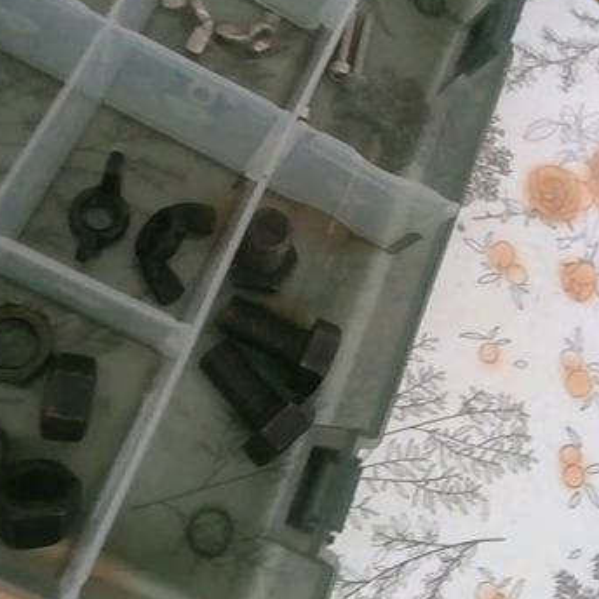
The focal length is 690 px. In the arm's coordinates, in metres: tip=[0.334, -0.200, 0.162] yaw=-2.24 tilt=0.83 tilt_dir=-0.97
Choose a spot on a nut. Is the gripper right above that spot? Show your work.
Nut: at (33, 493)
Where the gripper would land: (154, 473)
Gap right in the picture ≈ -0.037 m
Gap up in the picture ≈ -0.005 m
Picture right, in the arm's axes = (cos(yaw), sin(yaw)) = (cos(-2.24), sin(-2.24)) = (-0.620, -0.784)
Picture up, in the arm's axes = (-sin(yaw), cos(yaw)) = (0.784, -0.620)
Move = gap right × picture right + gap up × picture up = -0.037 × (-0.620, -0.784) + (-0.005) × (0.784, -0.620) = (0.019, 0.032) m
Target = tip + move = (0.334, -0.200) + (0.019, 0.032) = (0.353, -0.168) m
Distance to move = √(0.019² + 0.032²) = 0.037 m
Lined up (within 0.02 m)? 0.037 ≥ 0.02, so no
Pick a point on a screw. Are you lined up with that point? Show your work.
Screw: at (305, 350)
Where the gripper would land: (154, 473)
Gap right in the picture ≈ 0.045 m
Gap up in the picture ≈ 0.038 m
Picture right, in the arm's axes = (cos(yaw), sin(yaw)) = (cos(-2.24), sin(-2.24)) = (-0.620, -0.784)
Picture up, in the arm's axes = (-sin(yaw), cos(yaw)) = (0.784, -0.620)
Move = gap right × picture right + gap up × picture up = 0.045 × (-0.620, -0.784) + 0.038 × (0.784, -0.620) = (0.002, -0.059) m
Target = tip + move = (0.334, -0.200) + (0.002, -0.059) = (0.336, -0.259) m
Distance to move = √(0.002² + (-0.059)²) = 0.059 m
Lined up (within 0.02 m)? 0.059 ≥ 0.02, so no
